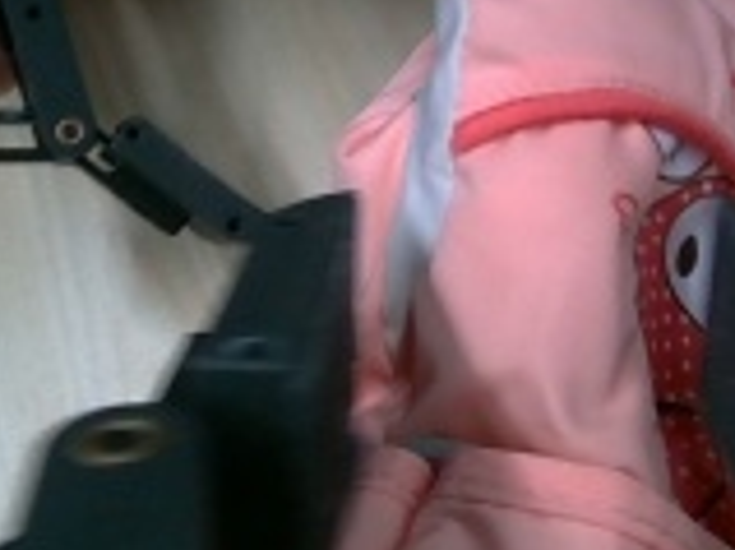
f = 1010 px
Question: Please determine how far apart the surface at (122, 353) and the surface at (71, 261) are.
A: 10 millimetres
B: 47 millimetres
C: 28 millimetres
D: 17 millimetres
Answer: C

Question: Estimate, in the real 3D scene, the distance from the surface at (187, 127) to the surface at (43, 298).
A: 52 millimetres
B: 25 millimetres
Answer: A

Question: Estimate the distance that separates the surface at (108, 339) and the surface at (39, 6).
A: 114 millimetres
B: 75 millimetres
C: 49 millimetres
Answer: B

